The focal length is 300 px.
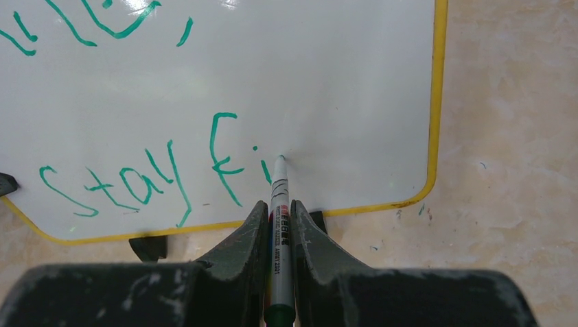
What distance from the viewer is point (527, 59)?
269mm

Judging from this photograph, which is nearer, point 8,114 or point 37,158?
point 8,114

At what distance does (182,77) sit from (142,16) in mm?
37

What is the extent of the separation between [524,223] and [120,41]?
0.313m

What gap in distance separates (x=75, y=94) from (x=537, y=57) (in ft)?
1.240

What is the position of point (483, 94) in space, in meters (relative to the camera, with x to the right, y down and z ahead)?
(0.178, -0.063, 0.268)

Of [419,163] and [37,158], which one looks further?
[37,158]

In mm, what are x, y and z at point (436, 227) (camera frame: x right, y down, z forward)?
(122, 53, 243)

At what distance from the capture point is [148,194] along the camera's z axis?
24.0 centimetres

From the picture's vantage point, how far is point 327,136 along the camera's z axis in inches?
7.76

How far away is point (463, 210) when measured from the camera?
0.243 meters

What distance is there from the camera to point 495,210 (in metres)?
0.238

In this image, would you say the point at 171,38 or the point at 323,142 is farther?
the point at 323,142

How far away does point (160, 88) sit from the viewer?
0.610ft

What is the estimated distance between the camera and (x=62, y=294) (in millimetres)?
32

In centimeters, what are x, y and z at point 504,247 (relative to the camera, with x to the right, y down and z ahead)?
(16.9, 6.6, 22.9)

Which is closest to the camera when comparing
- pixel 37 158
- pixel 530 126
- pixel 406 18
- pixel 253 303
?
pixel 253 303

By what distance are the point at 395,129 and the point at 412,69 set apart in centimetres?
3.9

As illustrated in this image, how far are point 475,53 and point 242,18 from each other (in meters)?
0.238

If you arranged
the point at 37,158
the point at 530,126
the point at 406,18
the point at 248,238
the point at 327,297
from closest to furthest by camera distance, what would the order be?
the point at 327,297 < the point at 248,238 < the point at 406,18 < the point at 37,158 < the point at 530,126

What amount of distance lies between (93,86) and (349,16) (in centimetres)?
16.2

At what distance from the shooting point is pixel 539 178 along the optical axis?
0.238m

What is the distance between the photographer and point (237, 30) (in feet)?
0.535
